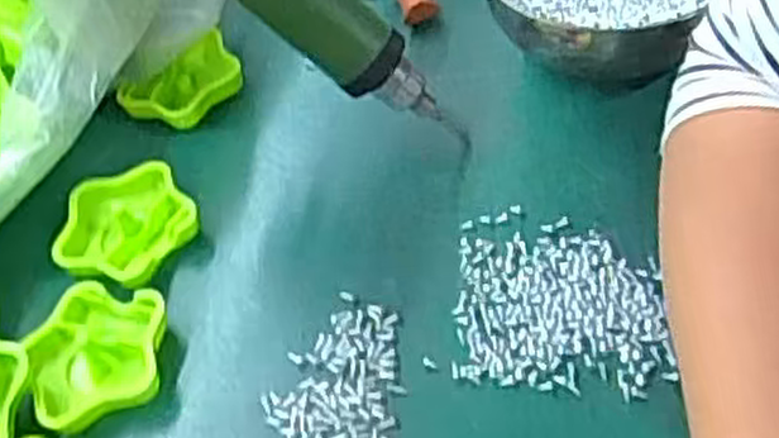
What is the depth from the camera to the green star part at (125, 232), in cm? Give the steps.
Opposite edges: (58, 230), (200, 230)
Actual size across the view ≈ 7.3 cm
Size in the image = 200 - 58 = 142 px
Focal length ≈ 960 px
Distance = focal length · actual size / size in the image = 960 · 7.3 / 142 = 49.4 cm
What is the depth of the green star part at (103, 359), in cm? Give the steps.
Opposite edges: (83, 280), (82, 433)
Actual size across the view ≈ 7.1 cm
Size in the image = √((83 - 82)² + (433 - 280)²) = 153 px
Distance = focal length · actual size / size in the image = 960 · 7.1 / 153 = 44.5 cm
